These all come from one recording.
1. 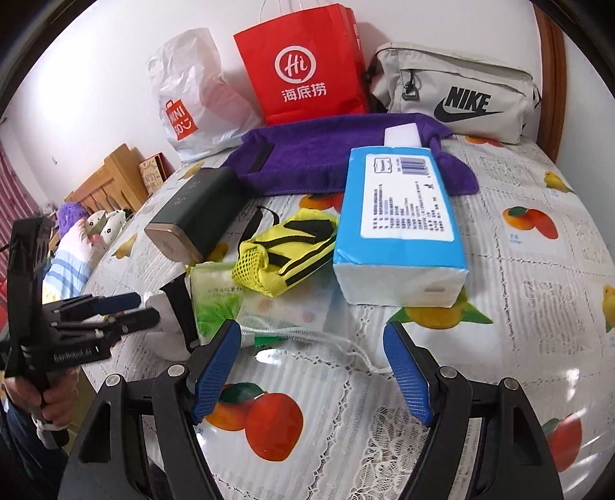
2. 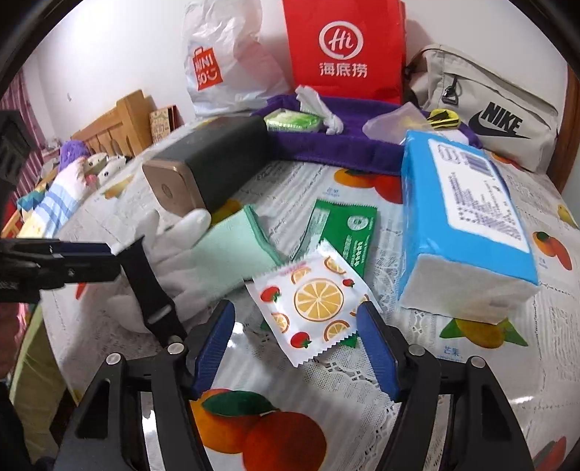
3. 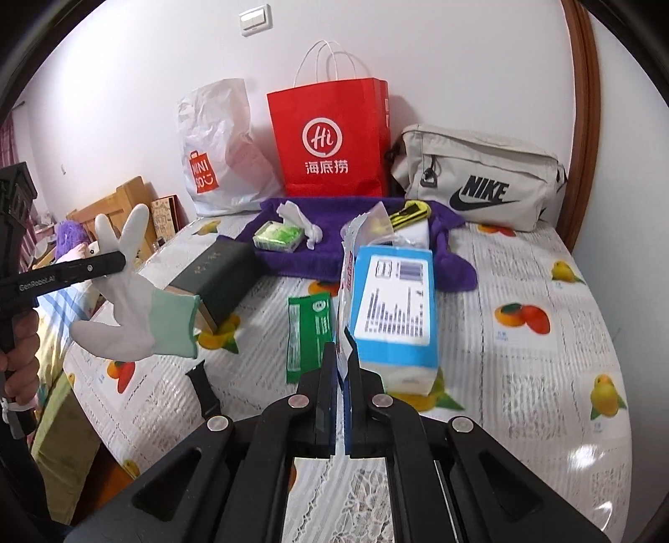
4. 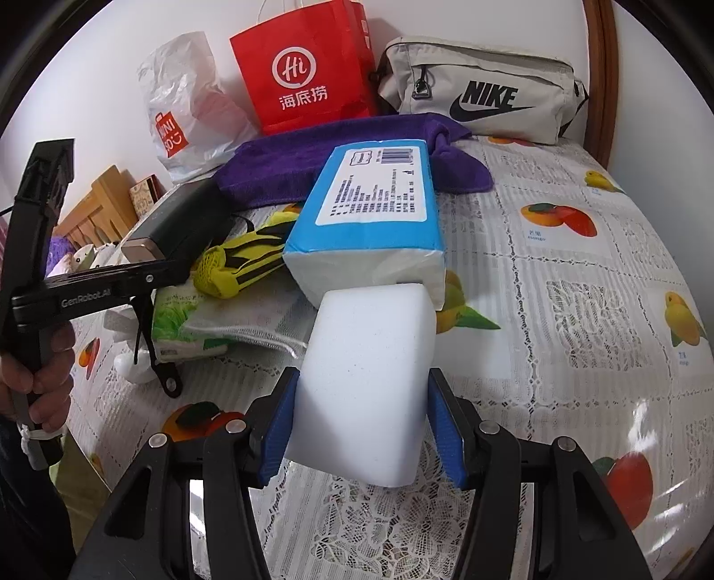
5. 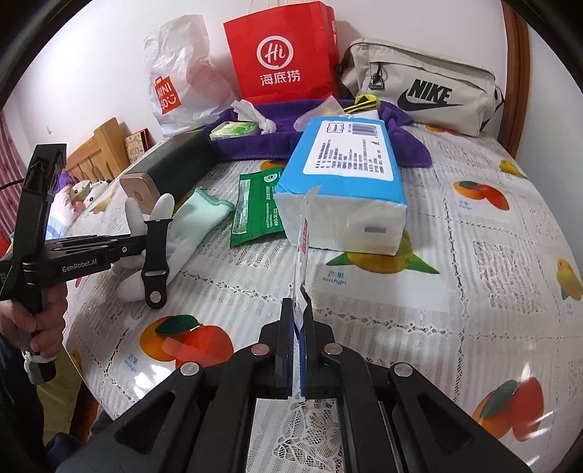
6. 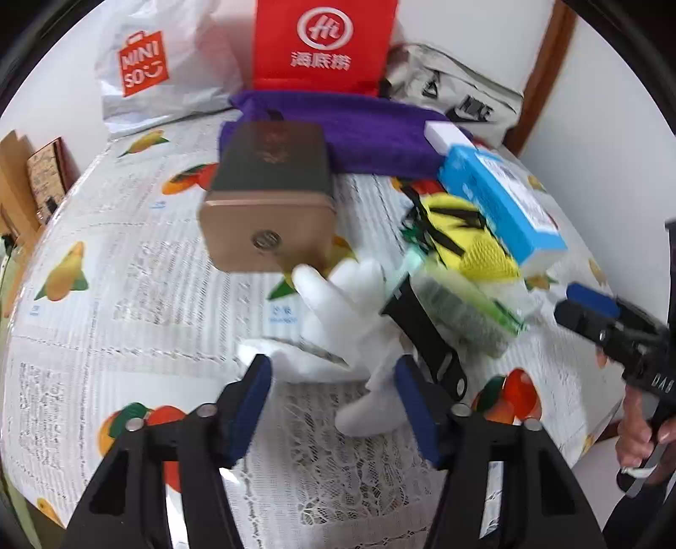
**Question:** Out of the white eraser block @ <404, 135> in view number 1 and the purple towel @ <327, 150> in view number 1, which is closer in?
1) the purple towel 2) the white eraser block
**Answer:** 2)

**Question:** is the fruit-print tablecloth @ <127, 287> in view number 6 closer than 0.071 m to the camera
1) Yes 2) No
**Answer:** 2)

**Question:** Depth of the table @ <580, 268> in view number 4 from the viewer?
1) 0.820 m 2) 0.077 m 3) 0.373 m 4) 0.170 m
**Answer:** 4)

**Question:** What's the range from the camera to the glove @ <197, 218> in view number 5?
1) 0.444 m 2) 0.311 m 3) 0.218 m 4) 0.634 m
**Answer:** 3)

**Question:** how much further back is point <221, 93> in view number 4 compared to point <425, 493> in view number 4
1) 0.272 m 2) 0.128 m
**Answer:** 1)

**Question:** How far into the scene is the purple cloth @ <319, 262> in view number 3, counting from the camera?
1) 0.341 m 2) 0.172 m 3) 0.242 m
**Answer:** 1)

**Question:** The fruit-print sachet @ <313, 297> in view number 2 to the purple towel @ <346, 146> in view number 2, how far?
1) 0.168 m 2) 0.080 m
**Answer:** 1)

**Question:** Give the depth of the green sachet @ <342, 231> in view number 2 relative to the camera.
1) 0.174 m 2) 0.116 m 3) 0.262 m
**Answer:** 1)

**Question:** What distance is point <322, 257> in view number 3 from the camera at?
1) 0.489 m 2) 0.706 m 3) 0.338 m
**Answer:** 3)

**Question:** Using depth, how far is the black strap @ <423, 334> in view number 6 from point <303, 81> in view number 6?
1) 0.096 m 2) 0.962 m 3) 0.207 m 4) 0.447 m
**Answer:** 4)

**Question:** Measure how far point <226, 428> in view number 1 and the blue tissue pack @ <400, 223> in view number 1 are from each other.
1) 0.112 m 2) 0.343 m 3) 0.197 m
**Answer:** 3)

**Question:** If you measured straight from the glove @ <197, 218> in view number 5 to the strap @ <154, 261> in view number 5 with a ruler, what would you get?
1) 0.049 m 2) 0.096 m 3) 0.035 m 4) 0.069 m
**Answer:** 4)

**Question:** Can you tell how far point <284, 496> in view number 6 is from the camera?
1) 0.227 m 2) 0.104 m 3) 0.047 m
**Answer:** 2)

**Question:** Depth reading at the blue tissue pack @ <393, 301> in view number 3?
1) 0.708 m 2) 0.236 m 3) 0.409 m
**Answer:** 2)

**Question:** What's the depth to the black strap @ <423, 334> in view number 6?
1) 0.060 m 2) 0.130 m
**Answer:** 2)

